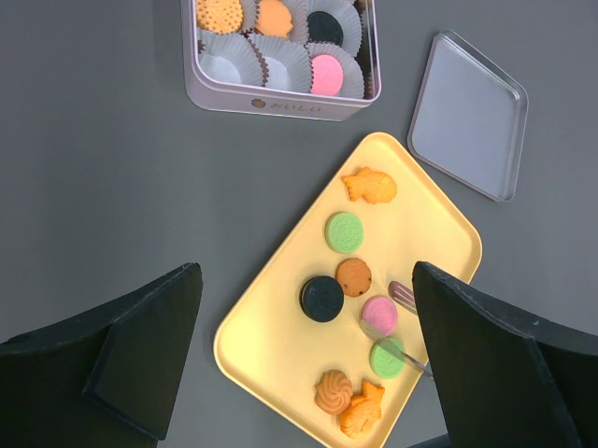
[request] What distance separates point 168,65 from the camera? [centimeters]
[reply] around 33.2 cm
[request] Q: distance between point 48,254 and point 124,127? [centimeters]
[reply] around 12.0 cm
[request] Find the depth of point 369,177. [centimeters]
[reply] around 39.6 cm
[request] How far back from the lens is point 45,133? [centimeters]
[reply] around 28.8 cm
[request] Checking: how far is point 48,254 from my camera right now? [centimeters]
[reply] around 28.2 cm
